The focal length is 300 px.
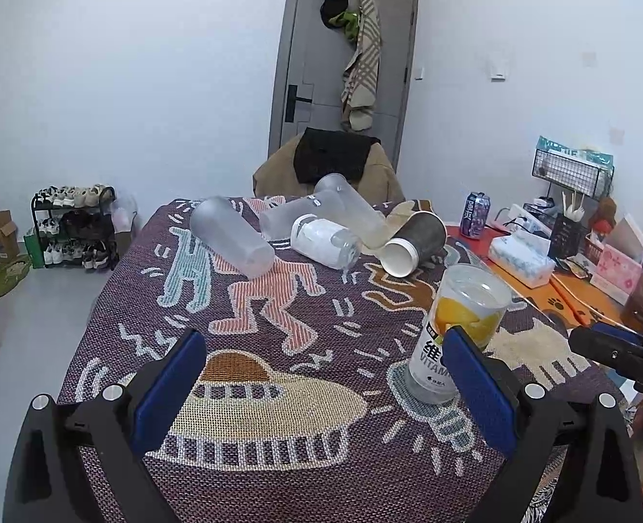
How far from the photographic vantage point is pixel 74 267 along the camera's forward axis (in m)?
1.552

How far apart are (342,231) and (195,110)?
159.3 centimetres

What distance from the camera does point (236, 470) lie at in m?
0.186

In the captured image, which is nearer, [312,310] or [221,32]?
[312,310]

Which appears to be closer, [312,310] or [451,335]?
[451,335]

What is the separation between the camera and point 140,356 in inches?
10.37

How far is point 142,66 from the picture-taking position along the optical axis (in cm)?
128.5

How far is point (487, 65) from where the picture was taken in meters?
1.046

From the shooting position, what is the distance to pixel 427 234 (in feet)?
1.629

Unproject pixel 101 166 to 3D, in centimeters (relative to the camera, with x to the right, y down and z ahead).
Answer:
(-146.1, -60.9, 149.8)

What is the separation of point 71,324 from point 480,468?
1.769 meters

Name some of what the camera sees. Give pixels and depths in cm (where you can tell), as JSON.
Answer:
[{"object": "white-labelled clear cup", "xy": [326, 237]}, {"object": "coat", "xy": [328, 164], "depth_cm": 113.2}, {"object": "patterned cloth", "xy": [275, 479], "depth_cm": 18.5}, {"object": "lemon label", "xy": [464, 313], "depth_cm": 20.7}, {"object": "dark paper cup", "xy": [415, 242], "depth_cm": 46.9}, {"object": "shoe rack", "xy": [74, 227], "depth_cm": 143.9}]

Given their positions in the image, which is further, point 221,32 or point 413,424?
point 221,32

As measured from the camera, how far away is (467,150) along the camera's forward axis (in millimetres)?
1312

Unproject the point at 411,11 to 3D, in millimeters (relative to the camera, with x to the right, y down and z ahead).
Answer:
(633, -1740, 1465)

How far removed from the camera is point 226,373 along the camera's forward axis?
0.276m

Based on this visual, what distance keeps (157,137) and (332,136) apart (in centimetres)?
117.7

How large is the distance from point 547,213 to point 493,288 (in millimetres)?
815
